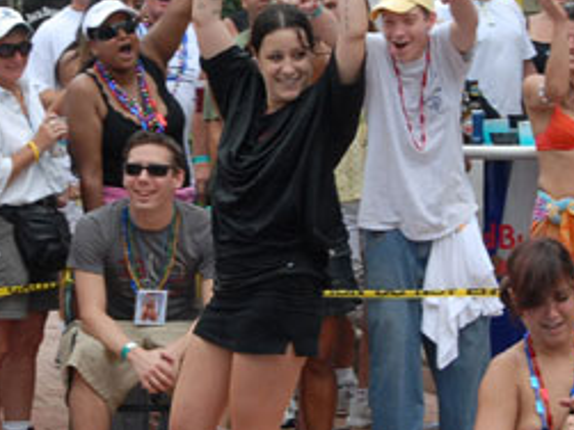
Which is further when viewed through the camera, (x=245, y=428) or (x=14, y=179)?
(x=14, y=179)

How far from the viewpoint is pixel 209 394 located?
694cm

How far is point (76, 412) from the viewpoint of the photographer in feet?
26.5

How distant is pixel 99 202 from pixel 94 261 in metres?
0.60

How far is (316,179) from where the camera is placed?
22.6 feet

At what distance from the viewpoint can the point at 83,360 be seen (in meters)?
8.07

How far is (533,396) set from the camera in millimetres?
5852

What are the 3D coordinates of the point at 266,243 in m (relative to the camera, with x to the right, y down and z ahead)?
(-0.08, 0.11, 6.92)

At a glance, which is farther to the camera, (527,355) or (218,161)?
(218,161)

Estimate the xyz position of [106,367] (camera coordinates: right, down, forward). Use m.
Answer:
(-0.78, 0.66, 8.09)

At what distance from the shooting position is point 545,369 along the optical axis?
19.4 ft

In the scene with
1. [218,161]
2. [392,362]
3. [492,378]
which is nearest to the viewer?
[492,378]

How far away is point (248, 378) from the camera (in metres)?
6.84

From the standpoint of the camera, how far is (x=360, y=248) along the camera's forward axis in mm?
9251

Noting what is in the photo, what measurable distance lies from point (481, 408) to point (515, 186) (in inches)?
157

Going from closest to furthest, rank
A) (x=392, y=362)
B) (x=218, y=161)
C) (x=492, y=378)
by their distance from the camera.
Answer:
(x=492, y=378)
(x=218, y=161)
(x=392, y=362)

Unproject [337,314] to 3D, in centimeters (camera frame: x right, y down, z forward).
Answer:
(24, 47, 890)

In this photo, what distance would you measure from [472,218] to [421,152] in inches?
17.4

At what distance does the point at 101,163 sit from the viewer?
8.75 m

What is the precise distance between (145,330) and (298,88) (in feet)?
5.65

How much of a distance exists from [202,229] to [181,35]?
1.10m

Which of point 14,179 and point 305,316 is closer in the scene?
point 305,316

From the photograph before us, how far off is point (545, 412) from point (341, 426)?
4114 mm
